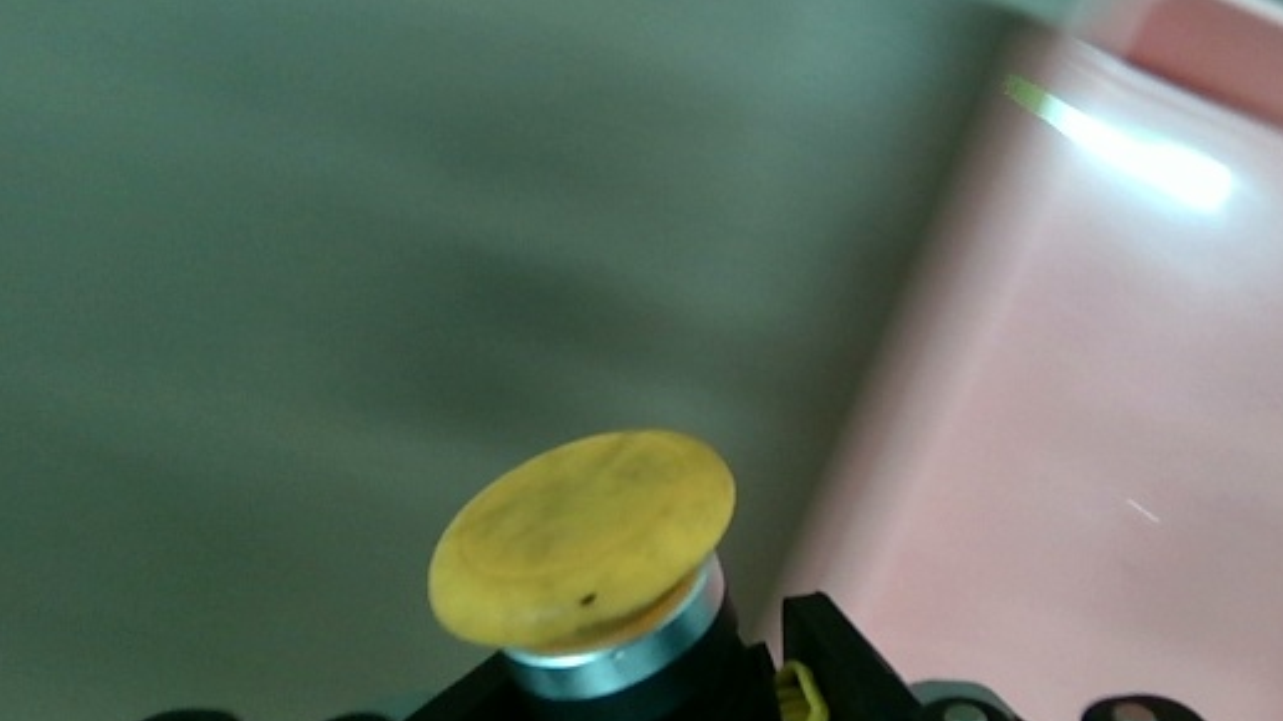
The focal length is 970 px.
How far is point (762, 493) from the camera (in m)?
0.35
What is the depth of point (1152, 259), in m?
0.34
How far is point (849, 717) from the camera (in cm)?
11.8
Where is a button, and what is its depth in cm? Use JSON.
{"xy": [585, 548], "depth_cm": 11.8}
